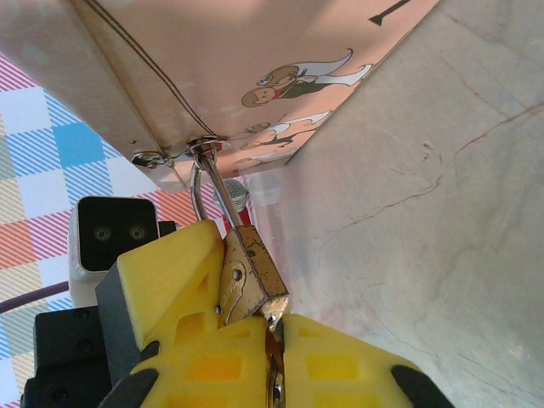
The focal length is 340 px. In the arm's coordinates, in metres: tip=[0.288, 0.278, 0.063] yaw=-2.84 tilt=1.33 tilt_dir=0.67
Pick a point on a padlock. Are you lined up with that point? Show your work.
Padlock: at (251, 285)
Spot straight below the gripper: (434, 288)
Gap right in the picture ≈ -0.010 m
Gap up in the picture ≈ 0.011 m
Picture right, in the arm's axes = (cos(yaw), sin(yaw)) = (cos(-2.84), sin(-2.84)) = (-0.955, -0.297)
Picture up, in the arm's axes = (-sin(yaw), cos(yaw)) = (0.297, -0.955)
Move = gap right * picture right + gap up * picture up = -0.010 * (-0.955, -0.297) + 0.011 * (0.297, -0.955) = (0.013, -0.008) m
Target = tip + move = (0.288, 0.278) + (0.013, -0.008) = (0.301, 0.270) m
Distance to move = sqrt(0.013^2 + (-0.008)^2) = 0.015 m
Lined up (within 0.02 m)? 0.015 < 0.02, so yes
